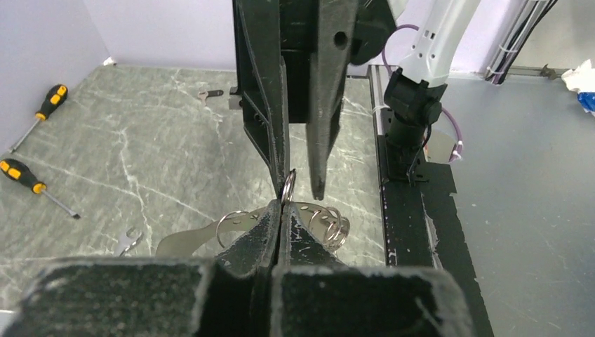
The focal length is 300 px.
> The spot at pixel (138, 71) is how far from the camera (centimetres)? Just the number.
76.5
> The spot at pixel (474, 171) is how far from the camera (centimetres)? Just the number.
53.3
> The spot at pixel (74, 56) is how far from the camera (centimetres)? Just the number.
71.4
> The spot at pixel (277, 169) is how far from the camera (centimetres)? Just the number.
14.6
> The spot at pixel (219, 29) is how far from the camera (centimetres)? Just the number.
74.6
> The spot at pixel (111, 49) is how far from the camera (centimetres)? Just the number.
81.7
